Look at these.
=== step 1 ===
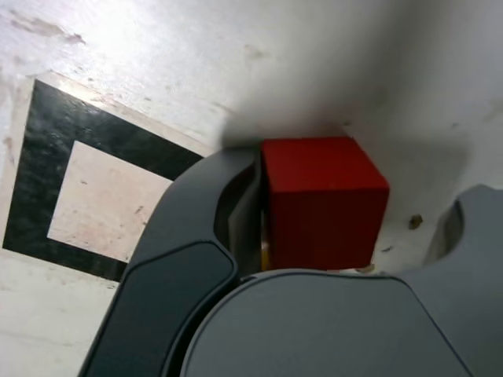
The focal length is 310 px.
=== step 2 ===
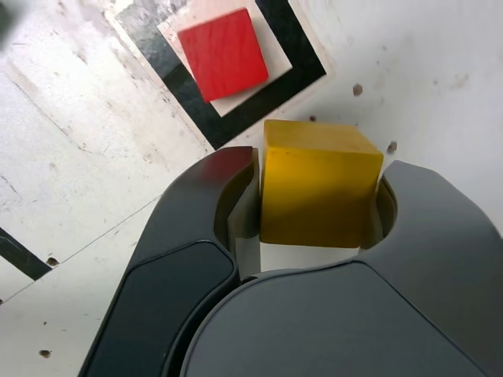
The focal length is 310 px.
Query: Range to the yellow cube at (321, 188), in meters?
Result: 0.099
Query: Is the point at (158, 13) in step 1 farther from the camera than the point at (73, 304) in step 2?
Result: No.
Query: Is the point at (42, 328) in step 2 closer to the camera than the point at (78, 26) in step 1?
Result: No.
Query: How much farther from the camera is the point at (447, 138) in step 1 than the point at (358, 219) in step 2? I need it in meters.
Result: 0.035
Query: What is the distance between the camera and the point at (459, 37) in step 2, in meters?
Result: 0.225
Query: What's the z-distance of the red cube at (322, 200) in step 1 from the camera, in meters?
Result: 0.102
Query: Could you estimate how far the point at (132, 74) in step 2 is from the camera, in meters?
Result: 0.211
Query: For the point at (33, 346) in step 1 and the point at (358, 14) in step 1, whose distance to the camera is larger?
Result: point at (33, 346) in step 1
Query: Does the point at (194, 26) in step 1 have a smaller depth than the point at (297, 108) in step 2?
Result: Yes.
